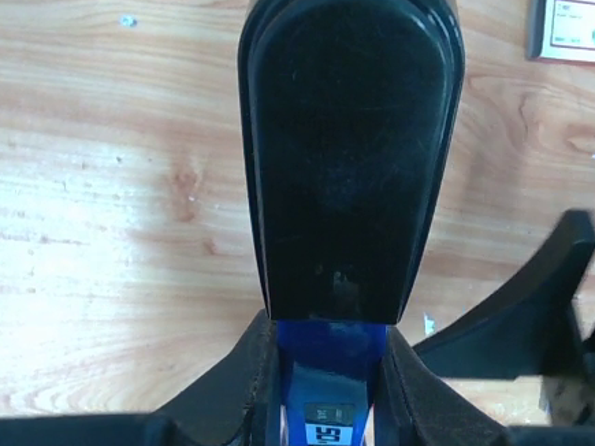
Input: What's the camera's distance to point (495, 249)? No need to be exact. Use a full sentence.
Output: From the viewpoint of this photo, point (495, 249) is 33 cm away.
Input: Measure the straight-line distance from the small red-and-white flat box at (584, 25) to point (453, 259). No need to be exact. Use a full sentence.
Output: The direct distance between the small red-and-white flat box at (584, 25) and point (453, 259) works out to 16 cm.
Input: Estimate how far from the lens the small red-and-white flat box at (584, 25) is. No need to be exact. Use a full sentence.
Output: By my estimate, the small red-and-white flat box at (584, 25) is 31 cm from the camera.
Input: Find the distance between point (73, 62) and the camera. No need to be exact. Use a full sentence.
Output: The camera sees point (73, 62) at a depth of 25 cm.
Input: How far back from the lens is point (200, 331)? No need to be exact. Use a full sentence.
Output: The estimated depth of point (200, 331) from the camera is 29 cm.
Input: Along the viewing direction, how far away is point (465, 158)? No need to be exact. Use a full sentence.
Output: The depth of point (465, 158) is 32 cm.
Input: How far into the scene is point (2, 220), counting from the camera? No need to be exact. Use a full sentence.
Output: The range from the camera to point (2, 220) is 25 cm.
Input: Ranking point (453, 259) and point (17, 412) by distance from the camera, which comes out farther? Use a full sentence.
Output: Comparing how far point (453, 259) and point (17, 412) are from the camera, the farther is point (453, 259).
